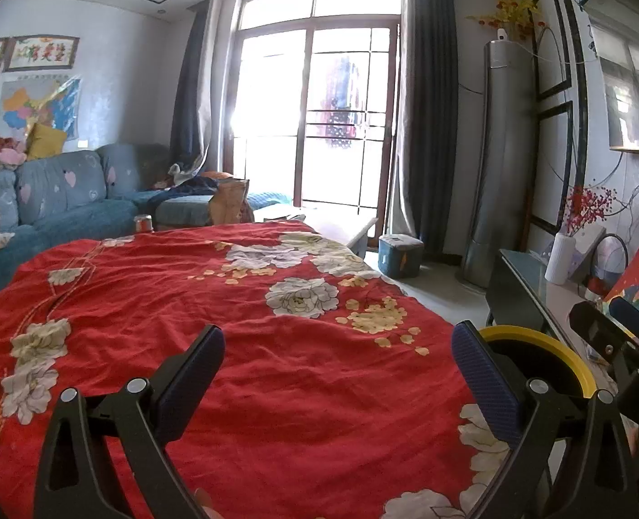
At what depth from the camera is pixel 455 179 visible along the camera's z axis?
1.879 meters

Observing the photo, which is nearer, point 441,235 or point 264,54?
point 441,235

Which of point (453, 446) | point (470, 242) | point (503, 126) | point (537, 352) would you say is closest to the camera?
point (453, 446)

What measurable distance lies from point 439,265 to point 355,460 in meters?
2.144

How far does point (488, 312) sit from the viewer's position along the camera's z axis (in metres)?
1.421

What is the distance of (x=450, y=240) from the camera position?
204.7 centimetres

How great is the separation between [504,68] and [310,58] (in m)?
1.687

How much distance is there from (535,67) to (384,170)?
5.218ft

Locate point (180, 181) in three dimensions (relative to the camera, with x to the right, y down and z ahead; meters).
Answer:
(-1.308, -0.721, 2.314)

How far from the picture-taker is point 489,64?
4.221ft

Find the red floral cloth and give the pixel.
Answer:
(226, 326)

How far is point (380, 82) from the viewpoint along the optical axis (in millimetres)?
2034

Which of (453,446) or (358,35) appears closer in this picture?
(453,446)

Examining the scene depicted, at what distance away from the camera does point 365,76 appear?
2.070 meters

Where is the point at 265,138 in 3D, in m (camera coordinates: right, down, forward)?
(-0.544, -1.183, 2.534)

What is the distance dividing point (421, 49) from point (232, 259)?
2.073 meters

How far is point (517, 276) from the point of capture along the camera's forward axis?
0.938m

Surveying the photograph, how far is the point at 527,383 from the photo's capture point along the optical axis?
0.061 metres
